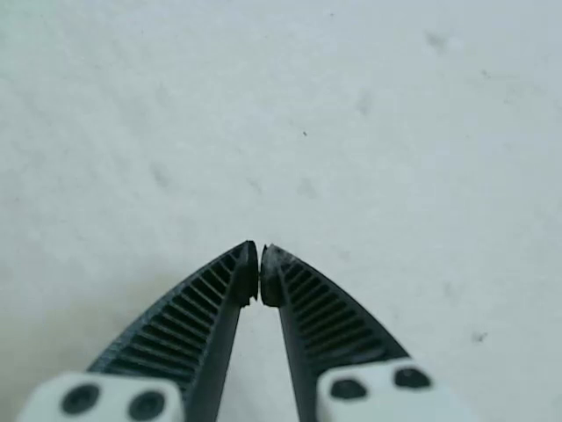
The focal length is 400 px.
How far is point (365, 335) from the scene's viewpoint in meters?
0.09

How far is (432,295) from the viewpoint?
0.19 m

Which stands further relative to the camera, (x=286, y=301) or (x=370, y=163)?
(x=370, y=163)

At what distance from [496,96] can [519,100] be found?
0.62 inches

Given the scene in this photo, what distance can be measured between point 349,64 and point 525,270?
138mm

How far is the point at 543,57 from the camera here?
251 millimetres

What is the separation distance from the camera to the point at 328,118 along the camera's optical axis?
20.2 cm

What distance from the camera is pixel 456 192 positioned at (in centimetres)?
20.8

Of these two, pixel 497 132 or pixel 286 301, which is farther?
pixel 497 132

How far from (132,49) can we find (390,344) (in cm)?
17.8

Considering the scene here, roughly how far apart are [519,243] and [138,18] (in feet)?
0.73

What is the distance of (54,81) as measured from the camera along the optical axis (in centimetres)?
18.5

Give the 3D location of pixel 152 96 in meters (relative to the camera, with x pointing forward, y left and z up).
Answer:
(0.189, 0.059, 0.051)

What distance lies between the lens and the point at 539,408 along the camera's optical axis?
0.594 feet

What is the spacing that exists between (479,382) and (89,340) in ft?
0.55

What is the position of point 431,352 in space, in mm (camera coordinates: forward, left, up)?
(179, -69, -66)

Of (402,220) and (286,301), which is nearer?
(286,301)

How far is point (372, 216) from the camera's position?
0.632 ft

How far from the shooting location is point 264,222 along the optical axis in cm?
18.0

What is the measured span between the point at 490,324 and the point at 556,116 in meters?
0.14

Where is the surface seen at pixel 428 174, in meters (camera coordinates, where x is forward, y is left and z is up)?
(0.207, -0.079, 0.016)
